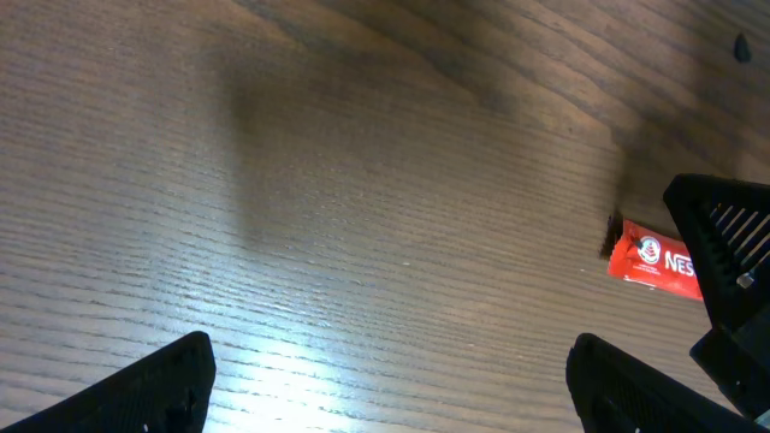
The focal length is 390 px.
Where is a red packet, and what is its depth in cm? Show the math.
Pixel: (651, 262)
Endpoints: (653, 286), (669, 239)
Size in the image = √((669 - 653)² + (286 - 239)²) = 50 px
Physical size ≈ 2.9 cm
Distance from the camera = focal length · physical size / size in the image = 390 · 2.9 / 50 = 22.6 cm
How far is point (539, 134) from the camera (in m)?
0.200
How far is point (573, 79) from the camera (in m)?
0.200
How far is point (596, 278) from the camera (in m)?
0.219
